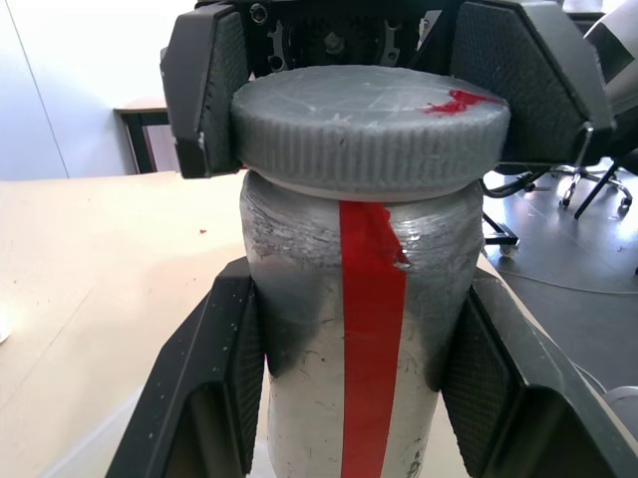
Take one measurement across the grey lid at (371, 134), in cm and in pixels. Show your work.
Real span ≈ 4.3 cm
Edges: (234, 125), (503, 143)
Span in pixels = √((503 - 234)² + (143 - 125)²) = 270 px
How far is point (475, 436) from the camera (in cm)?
6.8
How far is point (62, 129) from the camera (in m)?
0.924
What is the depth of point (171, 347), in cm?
6.4
